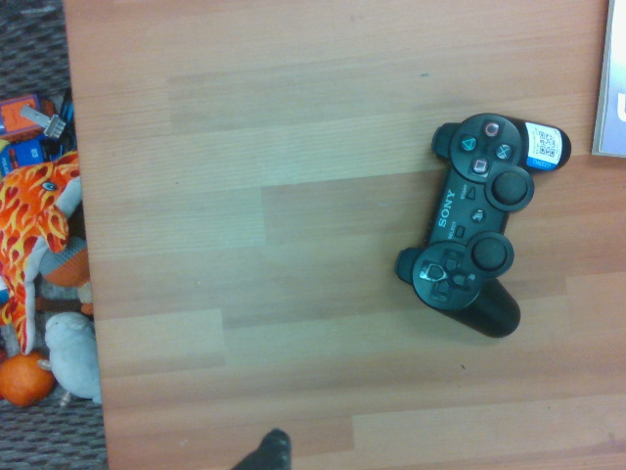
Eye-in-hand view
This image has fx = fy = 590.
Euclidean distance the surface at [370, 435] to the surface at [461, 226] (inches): 6.3
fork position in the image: not in frame
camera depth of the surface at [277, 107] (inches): 16.7
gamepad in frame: Y
